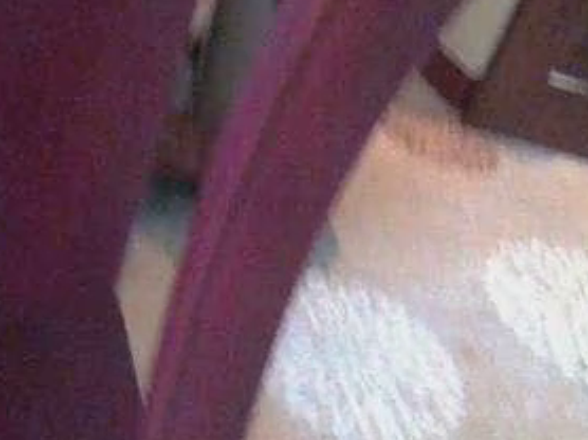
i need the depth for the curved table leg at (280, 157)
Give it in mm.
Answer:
428
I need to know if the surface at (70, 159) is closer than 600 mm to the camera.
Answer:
No.
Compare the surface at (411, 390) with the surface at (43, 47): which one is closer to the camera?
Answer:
surface at (43, 47)
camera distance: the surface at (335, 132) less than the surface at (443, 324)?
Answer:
Yes.
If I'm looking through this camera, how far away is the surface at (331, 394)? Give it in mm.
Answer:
1038
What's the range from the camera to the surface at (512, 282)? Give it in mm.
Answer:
1438
